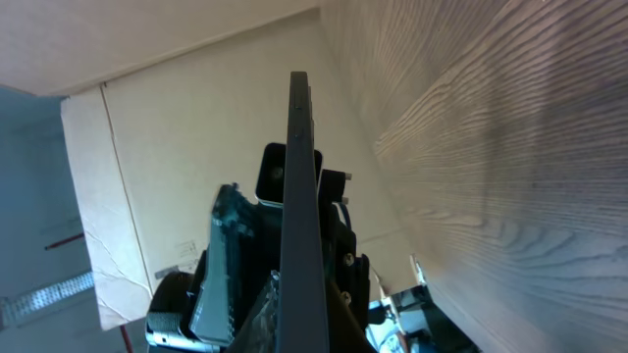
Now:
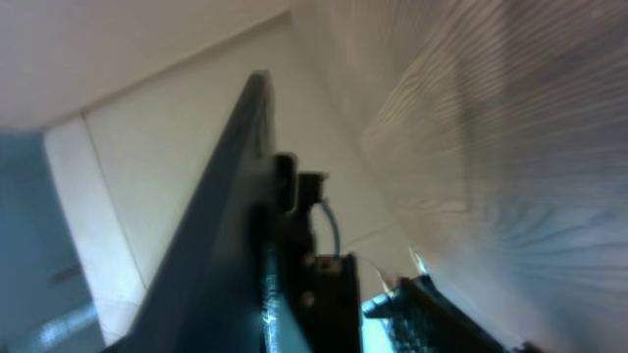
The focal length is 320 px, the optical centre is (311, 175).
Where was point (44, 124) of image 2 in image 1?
[62, 91]
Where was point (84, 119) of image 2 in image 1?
[102, 90]
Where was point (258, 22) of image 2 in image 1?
[287, 13]
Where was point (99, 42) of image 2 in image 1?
[128, 16]
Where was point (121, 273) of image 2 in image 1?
[121, 247]
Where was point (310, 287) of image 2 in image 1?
moved
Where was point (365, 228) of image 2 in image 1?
[368, 232]
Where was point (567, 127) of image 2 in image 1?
[609, 155]
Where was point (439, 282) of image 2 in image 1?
[436, 295]
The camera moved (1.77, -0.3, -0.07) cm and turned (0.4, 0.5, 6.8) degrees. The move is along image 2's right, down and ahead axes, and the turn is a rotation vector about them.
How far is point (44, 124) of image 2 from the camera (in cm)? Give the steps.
Match in image 1: (62, 91)
Lens distortion: small
With the camera's turn undone = (62, 91) rotated by (-0.4, -0.5, -6.8) degrees = (50, 123)
Disparity in x = 50 - 44 = 6 px, too small to triangulate
Estimated depth: about 80.9 cm
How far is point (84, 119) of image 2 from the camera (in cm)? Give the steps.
Match in image 1: (102, 90)
Lens distortion: small
With the camera's turn undone = (102, 90) rotated by (-0.4, -0.5, -6.8) degrees = (90, 117)
Disparity in x = 90 - 84 = 6 px, too small to triangulate
Estimated depth: about 84.7 cm
